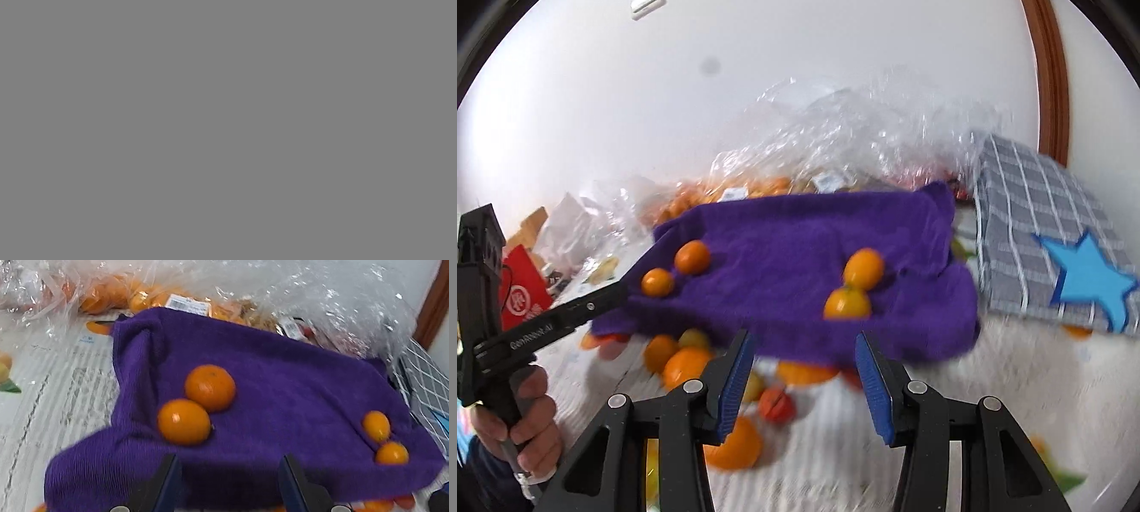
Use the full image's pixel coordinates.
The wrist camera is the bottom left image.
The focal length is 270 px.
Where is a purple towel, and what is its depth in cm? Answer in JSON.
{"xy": [278, 395], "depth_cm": 28.6}
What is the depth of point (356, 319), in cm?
41.1
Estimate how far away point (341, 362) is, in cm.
36.6
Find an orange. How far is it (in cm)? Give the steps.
Position in the image: (184, 421)
Opposite edges: (156, 422), (210, 422)
Size in the image = 210 − 156 = 54 px
Physical size ≈ 3.7 cm
Depth = focal length × physical size / size in the image = 270 × 3.7 / 54 = 18.5 cm
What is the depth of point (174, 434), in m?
0.175
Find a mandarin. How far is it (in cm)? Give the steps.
Position in the image: (210, 387)
Opposite edges: (189, 372), (232, 402)
Size in the image = √((232 − 189)² + (402 − 372)²) = 52 px
Physical size ≈ 4.3 cm
Depth = focal length × physical size / size in the image = 270 × 4.3 / 52 = 22.3 cm
